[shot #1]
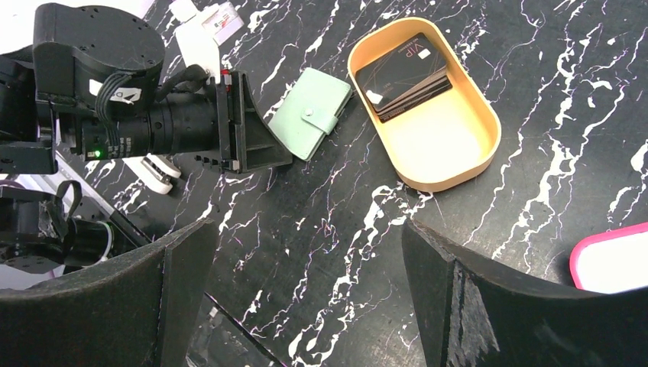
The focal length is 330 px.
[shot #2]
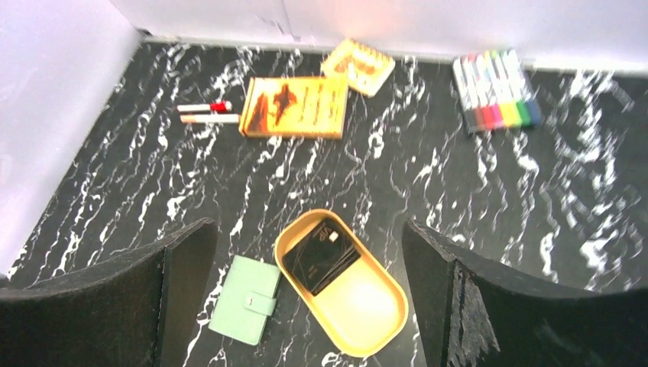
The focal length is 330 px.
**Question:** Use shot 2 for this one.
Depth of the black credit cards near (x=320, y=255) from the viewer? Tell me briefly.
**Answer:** The black credit cards near (x=320, y=255) has a depth from the camera of 17.4 in.

